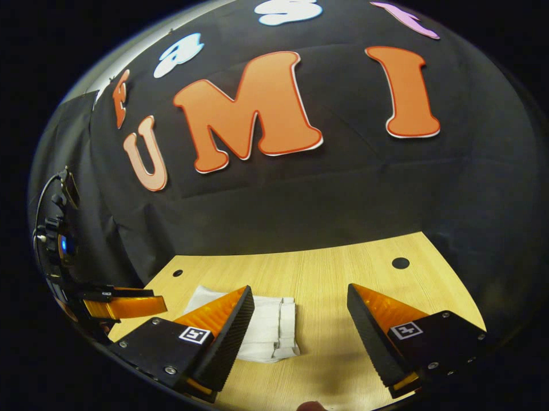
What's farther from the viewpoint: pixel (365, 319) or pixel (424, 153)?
pixel (424, 153)
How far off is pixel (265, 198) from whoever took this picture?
51.8 cm
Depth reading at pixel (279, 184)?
48.1 cm
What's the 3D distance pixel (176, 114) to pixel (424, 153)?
68.5 cm
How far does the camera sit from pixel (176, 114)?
41.6 cm
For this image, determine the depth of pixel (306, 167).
43.5 cm
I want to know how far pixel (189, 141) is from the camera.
46.1 cm
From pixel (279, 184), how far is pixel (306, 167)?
9.1 cm
